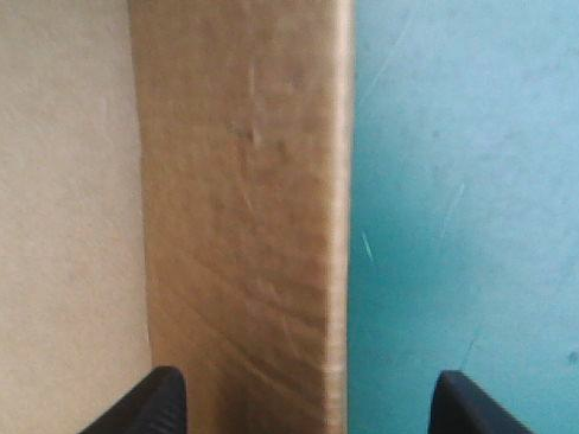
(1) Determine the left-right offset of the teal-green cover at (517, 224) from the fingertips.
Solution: 2.6 inches to the right
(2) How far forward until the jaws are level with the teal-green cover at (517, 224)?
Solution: 3.0 inches
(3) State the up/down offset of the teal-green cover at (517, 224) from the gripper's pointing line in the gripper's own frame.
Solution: 0.7 inches up
